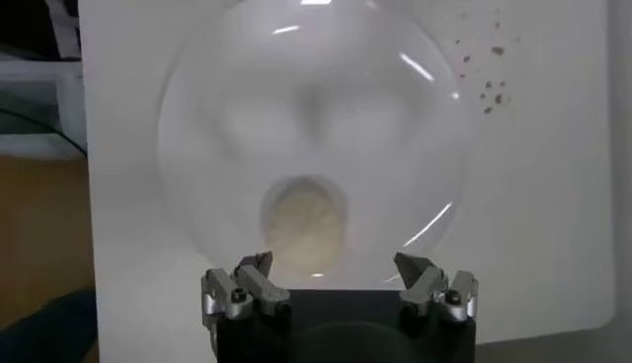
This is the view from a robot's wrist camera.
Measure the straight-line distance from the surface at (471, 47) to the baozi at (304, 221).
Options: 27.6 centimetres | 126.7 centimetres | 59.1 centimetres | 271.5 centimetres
27.6 centimetres
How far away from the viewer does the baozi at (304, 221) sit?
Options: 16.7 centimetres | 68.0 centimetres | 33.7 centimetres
33.7 centimetres
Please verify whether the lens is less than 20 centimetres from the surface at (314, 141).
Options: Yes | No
No
